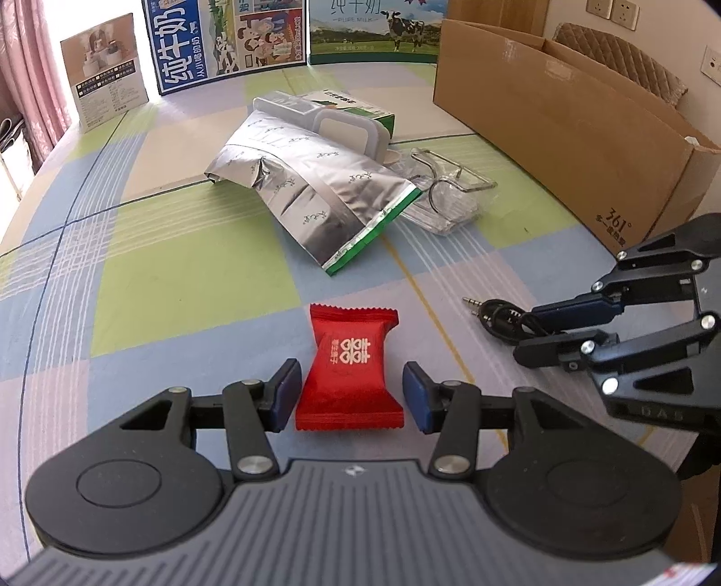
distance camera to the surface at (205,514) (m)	0.047
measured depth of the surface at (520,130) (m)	0.292
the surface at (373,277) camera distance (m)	0.217
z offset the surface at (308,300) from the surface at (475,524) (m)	0.159
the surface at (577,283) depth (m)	0.221
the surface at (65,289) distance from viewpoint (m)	0.199
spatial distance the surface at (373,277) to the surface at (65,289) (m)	0.245
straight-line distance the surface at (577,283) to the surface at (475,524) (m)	0.233
